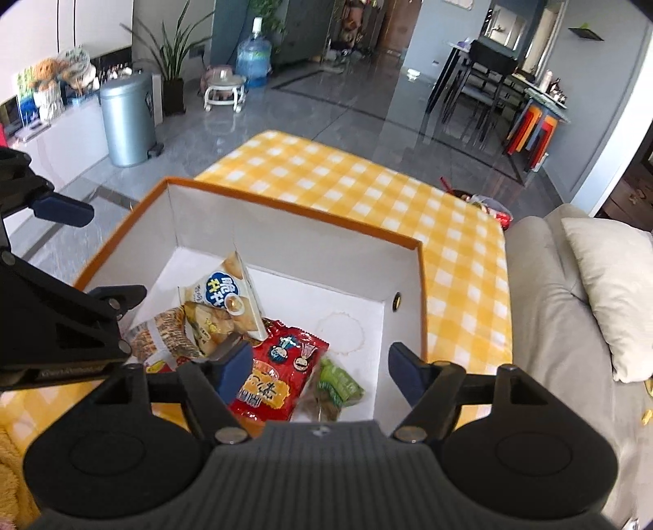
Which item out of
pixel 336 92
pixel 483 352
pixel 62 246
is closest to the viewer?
pixel 483 352

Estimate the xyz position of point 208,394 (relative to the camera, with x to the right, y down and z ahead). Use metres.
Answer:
(-0.030, 0.031, 0.073)

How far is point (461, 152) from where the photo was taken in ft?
6.35

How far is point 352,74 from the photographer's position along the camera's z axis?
9.136 ft

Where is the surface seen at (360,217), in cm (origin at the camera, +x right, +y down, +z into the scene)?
(6.4, -9.6, 49.7)

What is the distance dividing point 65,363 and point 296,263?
298 millimetres

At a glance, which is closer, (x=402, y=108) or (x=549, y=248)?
(x=549, y=248)

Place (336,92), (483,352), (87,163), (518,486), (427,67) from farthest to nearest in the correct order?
(427,67) → (336,92) → (87,163) → (483,352) → (518,486)

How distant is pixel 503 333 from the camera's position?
0.40 metres

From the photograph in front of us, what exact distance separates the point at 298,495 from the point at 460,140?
259.5 cm

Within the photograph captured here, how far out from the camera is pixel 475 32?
2782 mm

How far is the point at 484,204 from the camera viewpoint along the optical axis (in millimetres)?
854

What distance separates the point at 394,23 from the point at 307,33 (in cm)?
286.3

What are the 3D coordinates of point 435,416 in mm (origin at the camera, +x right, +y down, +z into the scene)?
(27, 34, 64)

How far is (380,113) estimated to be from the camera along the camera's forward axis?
2.08 metres

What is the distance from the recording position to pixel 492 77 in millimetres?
2109

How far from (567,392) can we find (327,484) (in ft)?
1.90

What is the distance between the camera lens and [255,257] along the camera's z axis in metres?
0.37

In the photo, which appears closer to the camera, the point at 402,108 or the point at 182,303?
the point at 182,303

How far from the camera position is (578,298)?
52.6cm

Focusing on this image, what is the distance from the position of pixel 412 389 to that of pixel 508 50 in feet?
16.98

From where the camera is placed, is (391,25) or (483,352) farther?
(391,25)

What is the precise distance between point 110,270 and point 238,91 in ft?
5.99
